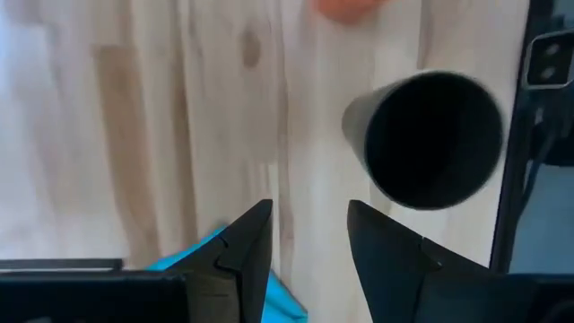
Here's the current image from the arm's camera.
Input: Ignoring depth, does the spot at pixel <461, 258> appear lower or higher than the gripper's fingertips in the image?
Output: lower
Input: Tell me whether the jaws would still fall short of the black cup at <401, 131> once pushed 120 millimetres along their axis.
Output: yes
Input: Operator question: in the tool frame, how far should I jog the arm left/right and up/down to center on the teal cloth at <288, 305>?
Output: left 12 millimetres; down 204 millimetres
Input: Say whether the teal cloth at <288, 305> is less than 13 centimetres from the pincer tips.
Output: no
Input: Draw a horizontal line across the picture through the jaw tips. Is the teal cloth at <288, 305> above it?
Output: no
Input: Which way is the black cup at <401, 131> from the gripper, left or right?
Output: right
